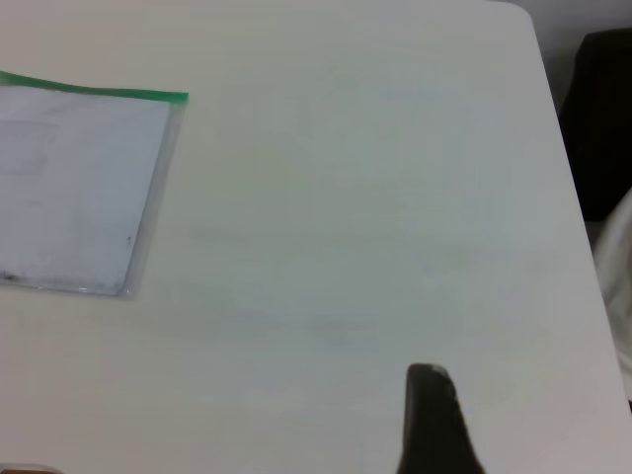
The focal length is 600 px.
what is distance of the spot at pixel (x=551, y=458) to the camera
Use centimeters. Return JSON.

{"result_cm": 46.0}

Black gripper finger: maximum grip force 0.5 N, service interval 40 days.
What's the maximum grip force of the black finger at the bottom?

Its maximum grip force is 0.5 N.

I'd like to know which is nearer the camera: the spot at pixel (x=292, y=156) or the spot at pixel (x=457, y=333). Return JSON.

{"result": "spot at pixel (x=457, y=333)"}

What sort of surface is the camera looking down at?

A plain white tabletop

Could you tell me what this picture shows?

A mostly empty white tabletop with a clear, green-edged plastic bag at the left and a black gripper finger poking in at the bottom.

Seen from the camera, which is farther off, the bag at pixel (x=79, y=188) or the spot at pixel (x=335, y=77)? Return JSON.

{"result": "spot at pixel (x=335, y=77)"}

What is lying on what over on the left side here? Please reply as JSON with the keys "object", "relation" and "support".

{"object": "clear plastic bag with a green top edge", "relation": "on", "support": "white tabletop"}

